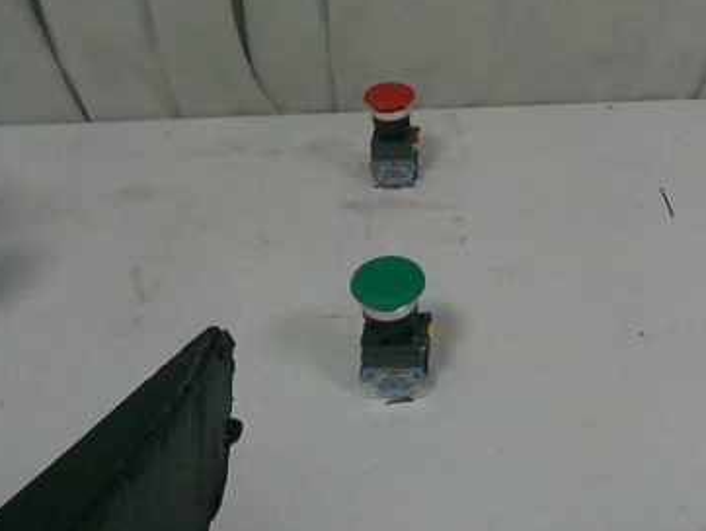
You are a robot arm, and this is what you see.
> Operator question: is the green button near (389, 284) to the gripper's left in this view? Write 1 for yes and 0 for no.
1
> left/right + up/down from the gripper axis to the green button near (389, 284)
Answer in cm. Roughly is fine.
4 cm to the left, 18 cm down
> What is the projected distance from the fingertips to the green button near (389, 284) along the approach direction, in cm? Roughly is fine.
about 23 cm
